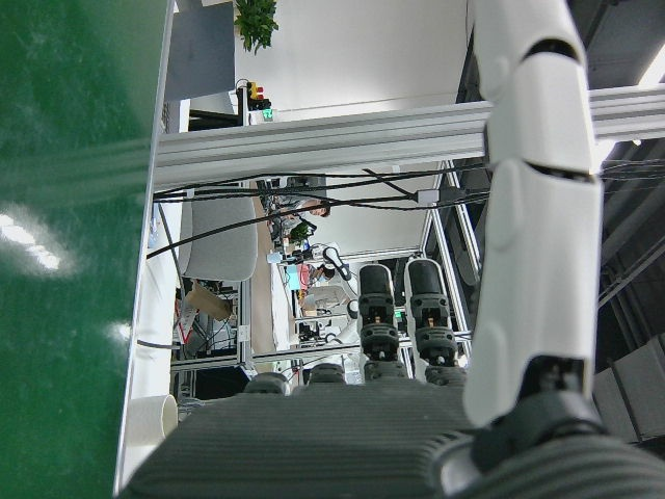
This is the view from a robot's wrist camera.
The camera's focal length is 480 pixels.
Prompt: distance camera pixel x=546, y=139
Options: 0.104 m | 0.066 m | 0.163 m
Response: 0.066 m

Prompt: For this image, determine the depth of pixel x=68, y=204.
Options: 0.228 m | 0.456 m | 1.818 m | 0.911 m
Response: 0.228 m

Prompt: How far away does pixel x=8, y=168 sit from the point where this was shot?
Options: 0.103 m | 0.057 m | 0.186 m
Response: 0.186 m

